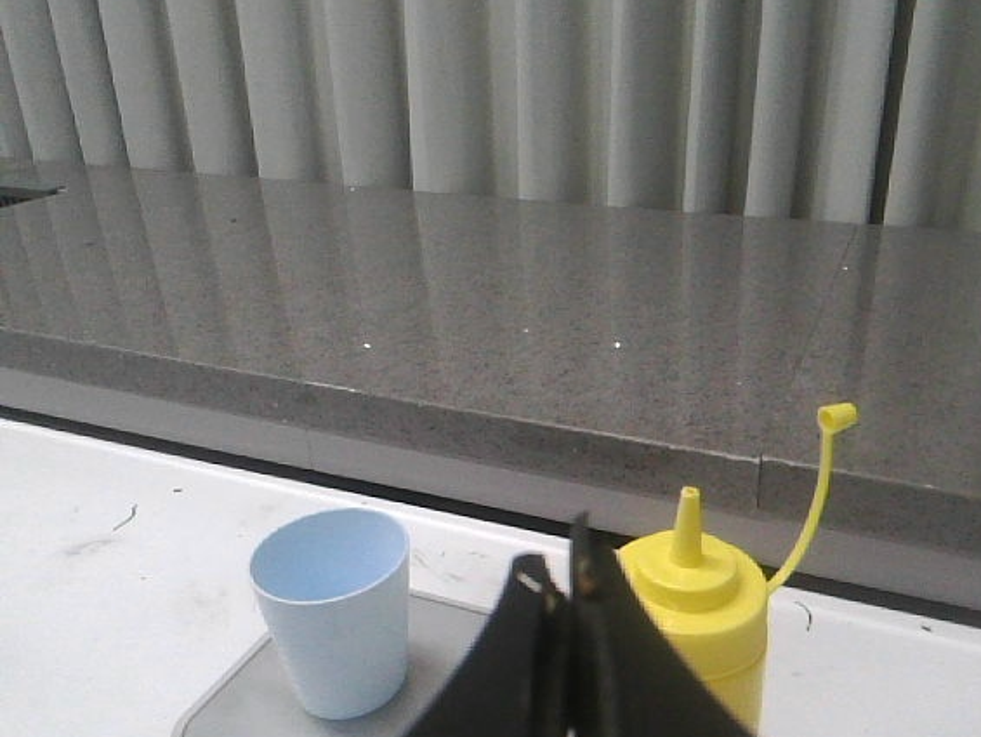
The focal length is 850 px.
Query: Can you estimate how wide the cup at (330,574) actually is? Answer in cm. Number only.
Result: 6.6
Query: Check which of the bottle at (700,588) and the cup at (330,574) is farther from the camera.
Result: cup
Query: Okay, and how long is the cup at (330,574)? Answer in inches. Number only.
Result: 3.9
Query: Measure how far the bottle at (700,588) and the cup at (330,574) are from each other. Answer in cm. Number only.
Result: 21.4
